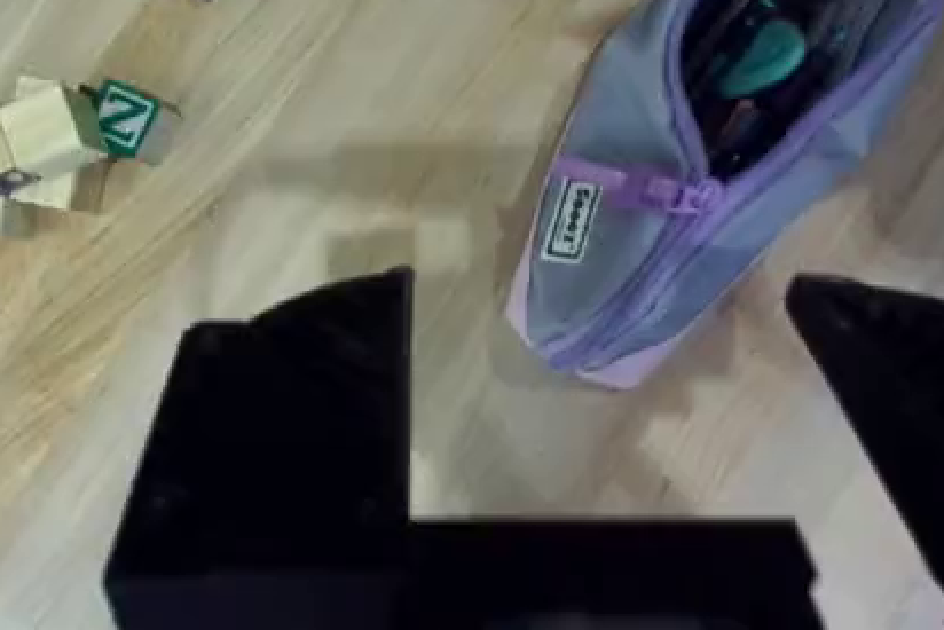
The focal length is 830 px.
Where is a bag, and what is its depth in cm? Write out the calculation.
Location: (644, 152)
Endpoints: (615, 32), (799, 214)
Span in the image = √((799 - 615)² + (214 - 32)²) = 259 px
Actual span ≈ 10.3 cm
Distance = focal length · actual span / span in the image = 830 · 10.3 / 259 = 33.0 cm
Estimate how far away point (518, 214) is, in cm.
40.2
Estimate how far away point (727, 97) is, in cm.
37.0
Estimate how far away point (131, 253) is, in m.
0.411
